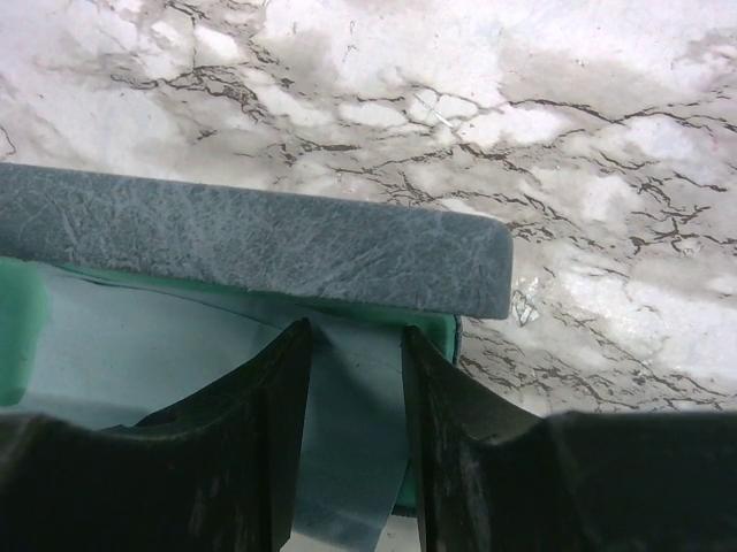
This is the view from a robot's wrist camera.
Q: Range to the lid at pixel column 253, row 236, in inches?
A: 2.9
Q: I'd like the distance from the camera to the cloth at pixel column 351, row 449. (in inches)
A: 5.8
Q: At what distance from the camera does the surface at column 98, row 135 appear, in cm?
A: 17.6
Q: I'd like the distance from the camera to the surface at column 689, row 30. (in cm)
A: 14.7
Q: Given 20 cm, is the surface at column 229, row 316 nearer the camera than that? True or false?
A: True
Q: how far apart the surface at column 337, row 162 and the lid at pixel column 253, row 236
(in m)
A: 0.095
